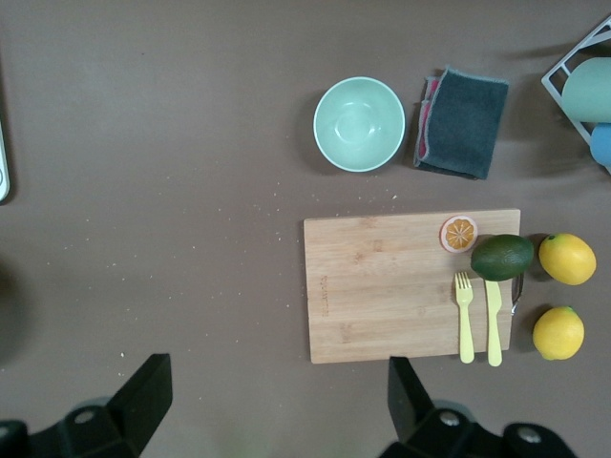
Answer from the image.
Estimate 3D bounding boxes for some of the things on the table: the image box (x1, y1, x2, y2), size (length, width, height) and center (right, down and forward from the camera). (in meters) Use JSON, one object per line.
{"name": "folded dark teal cloth", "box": [414, 68, 509, 179], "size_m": [0.139, 0.115, 0.044], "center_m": [0.218, -0.147, 0.518]}
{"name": "mint green bowl", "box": [313, 77, 406, 172], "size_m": [0.120, 0.115, 0.050], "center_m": [0.071, -0.142, 0.511]}
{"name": "yellow lemon", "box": [538, 233, 597, 285], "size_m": [0.070, 0.067, 0.057], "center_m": [0.388, 0.041, 0.556]}

